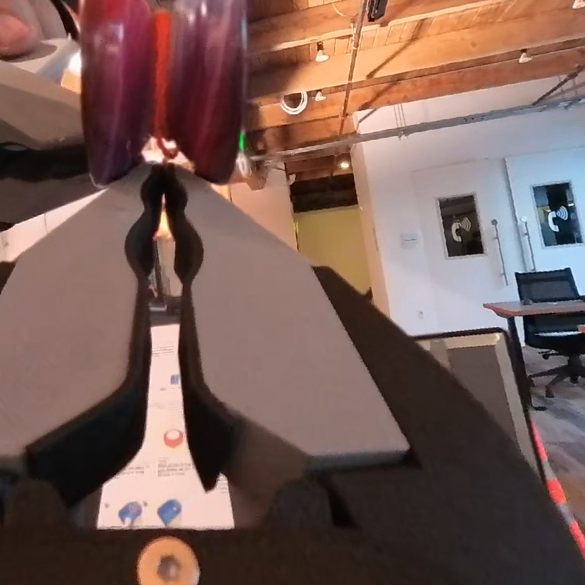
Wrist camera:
Guess how far the purple yoyo at 117,66 is from the lens. In centimetres, please. Just the number.
9.4
Estimate how far the spot at 117,437 lies from the purple yoyo at 117,66 in the physical scene. In centimetres, please. Just the number.
7.1
What's the range from the camera to the spot at 117,437? In centimetres, please. Just the number.
7.1
Am I right that the spot at 458,394 is closer to the camera than the spot at 277,43, or not?
yes
The spot at 315,439 vs the spot at 187,47: is the first one farther from the camera?
no
Camera distance of the spot at 81,451? In centimetres, please. Just the number.
6.6
